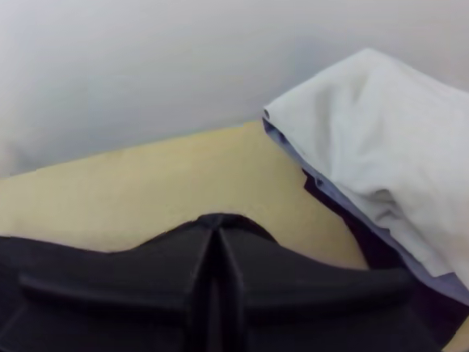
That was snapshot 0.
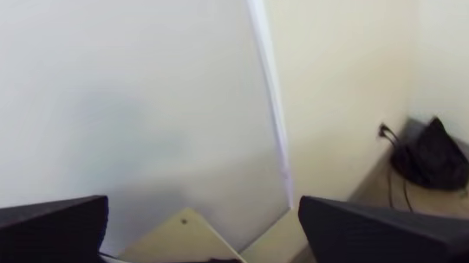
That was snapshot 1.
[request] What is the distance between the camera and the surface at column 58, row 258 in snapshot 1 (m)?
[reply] It's roughly 0.064 metres from the lens.
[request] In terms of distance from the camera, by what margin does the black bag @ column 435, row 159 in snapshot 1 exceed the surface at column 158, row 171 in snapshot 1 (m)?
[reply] 0.715 metres behind.
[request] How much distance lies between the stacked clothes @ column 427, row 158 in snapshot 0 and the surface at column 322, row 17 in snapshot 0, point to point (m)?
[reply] roughly 0.288 metres
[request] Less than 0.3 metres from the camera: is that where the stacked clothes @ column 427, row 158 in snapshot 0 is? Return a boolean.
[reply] true
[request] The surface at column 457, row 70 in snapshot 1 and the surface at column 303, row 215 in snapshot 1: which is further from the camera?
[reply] The surface at column 457, row 70 in snapshot 1 is further.
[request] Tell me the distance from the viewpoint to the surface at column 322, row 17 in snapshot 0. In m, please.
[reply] It's roughly 0.357 metres from the lens.
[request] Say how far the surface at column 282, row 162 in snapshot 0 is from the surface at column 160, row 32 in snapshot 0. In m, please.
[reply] About 0.279 metres apart.
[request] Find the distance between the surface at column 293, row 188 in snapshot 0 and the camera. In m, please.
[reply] About 0.323 metres.
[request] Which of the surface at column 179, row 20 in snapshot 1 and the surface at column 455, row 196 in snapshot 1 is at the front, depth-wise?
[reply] That would be the surface at column 179, row 20 in snapshot 1.
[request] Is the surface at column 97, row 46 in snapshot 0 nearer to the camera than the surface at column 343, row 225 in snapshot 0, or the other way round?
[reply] Closer: the surface at column 343, row 225 in snapshot 0
